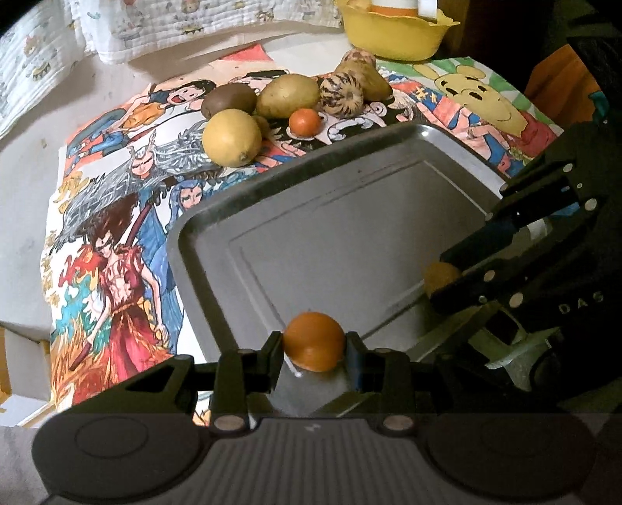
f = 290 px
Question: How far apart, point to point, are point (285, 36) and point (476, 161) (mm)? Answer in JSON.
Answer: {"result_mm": 416}

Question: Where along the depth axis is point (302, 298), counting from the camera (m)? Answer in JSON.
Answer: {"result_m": 0.199}

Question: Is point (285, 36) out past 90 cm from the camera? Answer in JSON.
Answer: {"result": false}

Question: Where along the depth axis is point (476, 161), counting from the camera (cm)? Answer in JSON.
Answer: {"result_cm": 24.7}

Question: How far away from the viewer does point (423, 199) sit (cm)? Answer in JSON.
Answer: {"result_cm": 23.9}

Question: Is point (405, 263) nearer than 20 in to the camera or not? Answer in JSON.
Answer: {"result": true}

